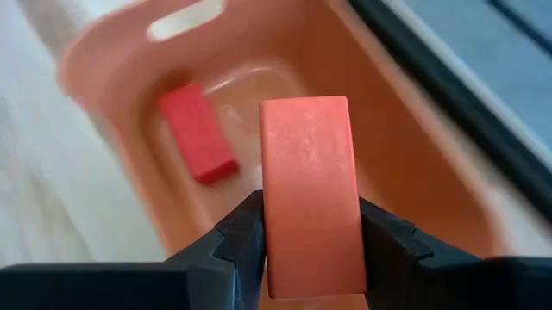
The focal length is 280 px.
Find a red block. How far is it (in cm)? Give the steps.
Pixel: (186, 110)
Edges: (177, 89), (220, 179)
Apparent size = sqrt((220 - 177)**2 + (179 - 89)**2) = 100 px
Physical size ~ 6.8 cm
Distance from the camera = focal length * physical size / apparent size = 280 * 6.8 / 100 = 19.0 cm
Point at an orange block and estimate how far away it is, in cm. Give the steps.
Pixel: (315, 251)
Edges: (265, 200), (357, 194)
Apparent size = sqrt((357 - 265)**2 + (200 - 194)**2) = 92 px
Physical size ~ 2.8 cm
Distance from the camera = focal length * physical size / apparent size = 280 * 2.8 / 92 = 8.5 cm
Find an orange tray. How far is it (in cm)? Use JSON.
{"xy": [280, 48], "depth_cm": 20.8}
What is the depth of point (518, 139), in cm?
21.4
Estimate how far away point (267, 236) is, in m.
0.082
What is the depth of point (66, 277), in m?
0.035
